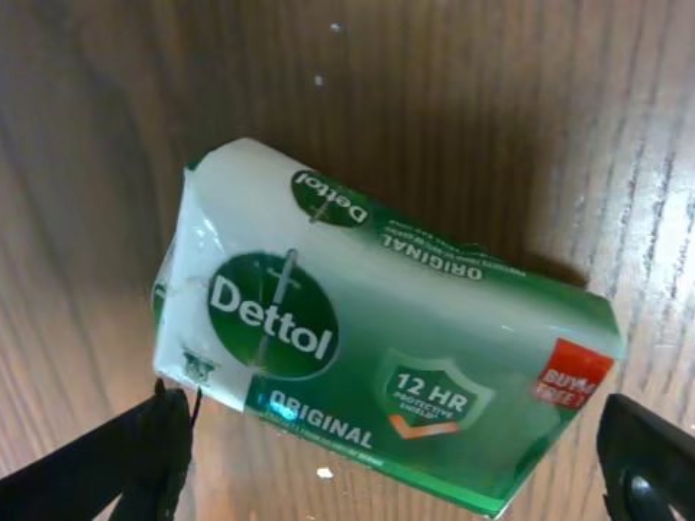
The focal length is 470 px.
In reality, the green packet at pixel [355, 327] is 4.8 cm wide.
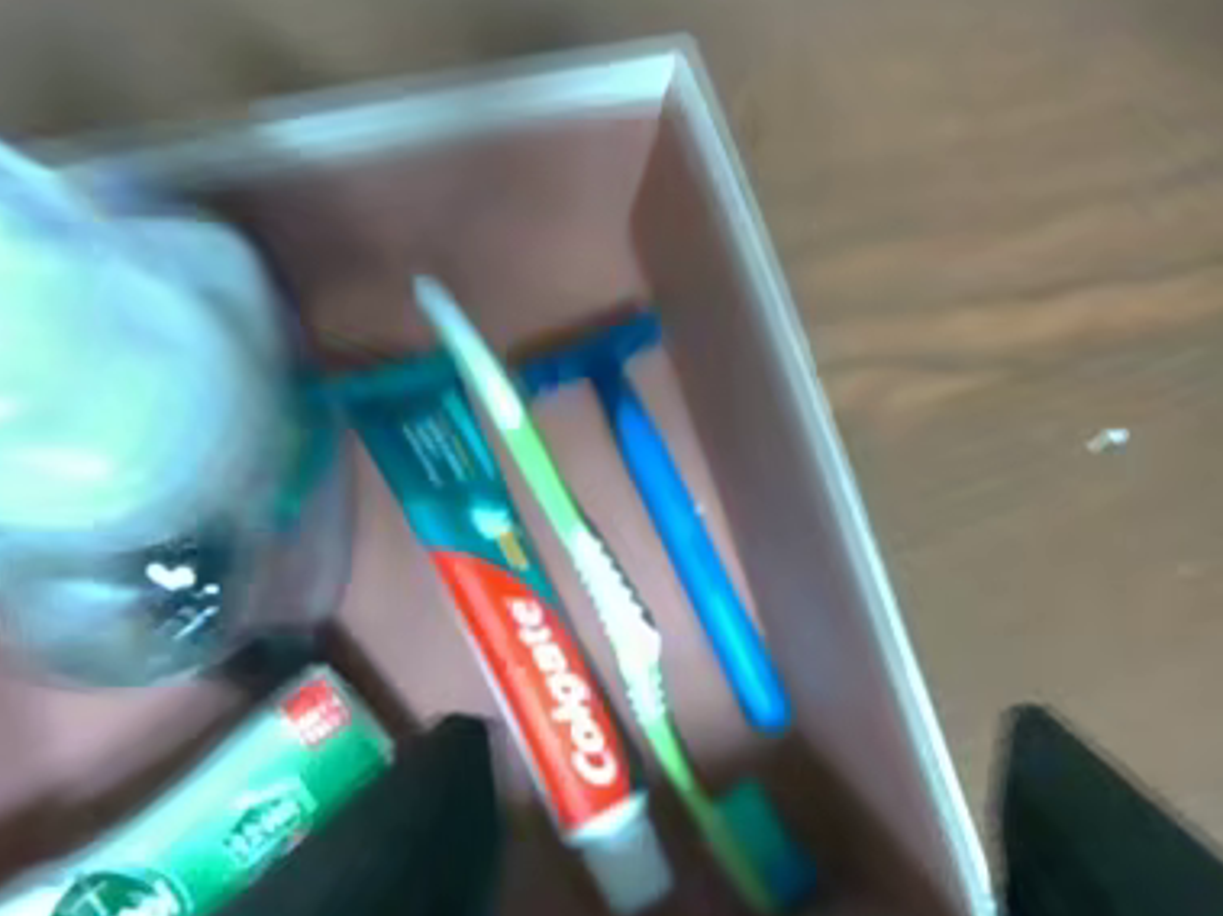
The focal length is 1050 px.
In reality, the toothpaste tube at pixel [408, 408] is 2.2 cm wide.
